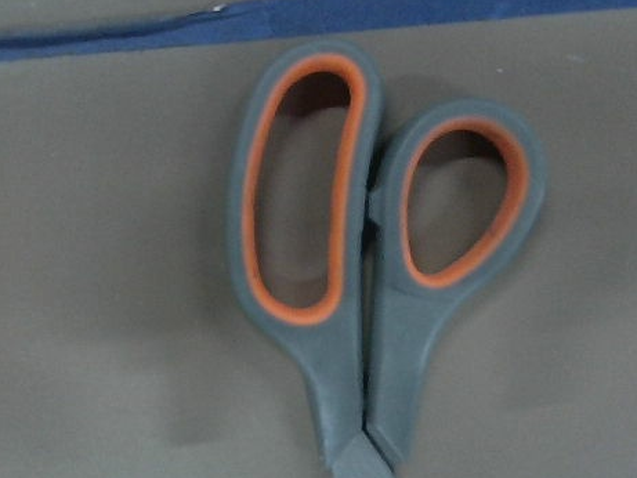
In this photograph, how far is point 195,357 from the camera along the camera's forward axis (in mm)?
164

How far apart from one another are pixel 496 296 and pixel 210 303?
7.6cm

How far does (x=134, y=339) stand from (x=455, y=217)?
0.089 meters

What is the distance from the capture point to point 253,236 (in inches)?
6.35

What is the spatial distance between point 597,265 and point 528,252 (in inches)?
0.79

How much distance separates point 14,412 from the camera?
0.520 ft

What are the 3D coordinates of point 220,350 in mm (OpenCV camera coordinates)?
(-25, 29, 165)

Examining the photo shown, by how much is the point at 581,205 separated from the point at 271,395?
0.319 ft

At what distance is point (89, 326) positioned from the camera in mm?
160

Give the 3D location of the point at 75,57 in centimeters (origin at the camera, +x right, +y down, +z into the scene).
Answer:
(-5.9, -4.4, 15.7)

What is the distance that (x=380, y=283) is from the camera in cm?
16.3

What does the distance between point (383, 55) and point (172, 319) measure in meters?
0.086

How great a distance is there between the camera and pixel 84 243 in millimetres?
159

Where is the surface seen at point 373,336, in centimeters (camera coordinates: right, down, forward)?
(1.4, 2.5, 16.3)

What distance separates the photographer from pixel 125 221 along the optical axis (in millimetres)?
160

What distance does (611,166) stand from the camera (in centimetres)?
17.6

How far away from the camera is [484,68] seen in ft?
0.559

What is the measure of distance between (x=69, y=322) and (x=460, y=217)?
105mm
